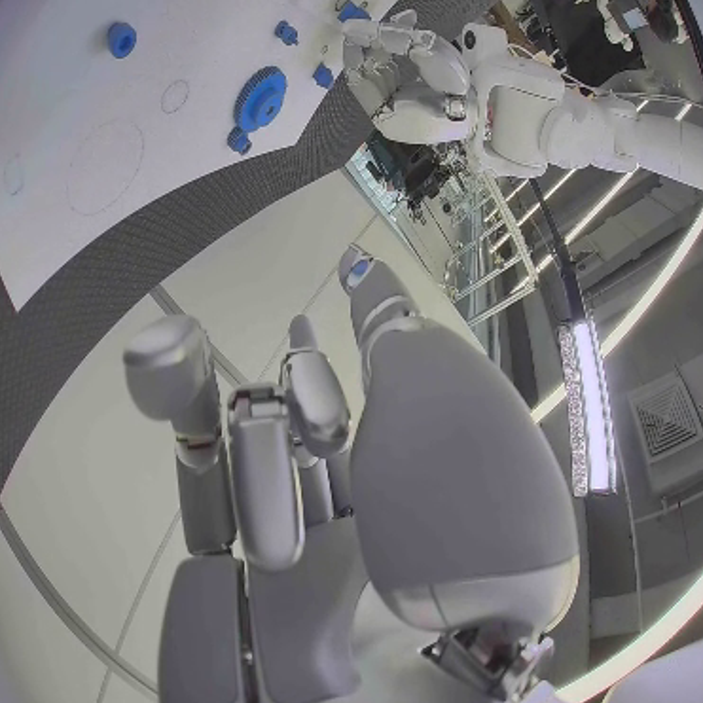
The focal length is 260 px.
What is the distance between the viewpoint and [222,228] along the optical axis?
0.401 m

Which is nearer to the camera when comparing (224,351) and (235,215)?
(235,215)

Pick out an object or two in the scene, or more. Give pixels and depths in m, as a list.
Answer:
- gear (258, 95): 0.198 m

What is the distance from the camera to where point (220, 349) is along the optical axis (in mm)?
1082

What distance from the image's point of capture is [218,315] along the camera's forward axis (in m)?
1.058

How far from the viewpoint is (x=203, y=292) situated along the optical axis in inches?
39.03

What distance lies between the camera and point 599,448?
40.9cm

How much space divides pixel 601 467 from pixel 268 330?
1349 mm

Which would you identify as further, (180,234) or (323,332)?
(323,332)

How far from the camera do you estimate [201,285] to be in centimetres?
98.1

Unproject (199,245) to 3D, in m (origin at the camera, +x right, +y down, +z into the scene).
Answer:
(-0.246, -0.137, 0.365)

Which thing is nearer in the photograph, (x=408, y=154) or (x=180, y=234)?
(x=180, y=234)

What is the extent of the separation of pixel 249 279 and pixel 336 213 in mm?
570

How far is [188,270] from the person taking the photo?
0.925 meters

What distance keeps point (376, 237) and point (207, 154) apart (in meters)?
1.322

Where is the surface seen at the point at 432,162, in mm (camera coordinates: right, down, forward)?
(625, -1230, 1783)

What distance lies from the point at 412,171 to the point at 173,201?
6.956 feet

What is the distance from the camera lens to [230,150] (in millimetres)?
253
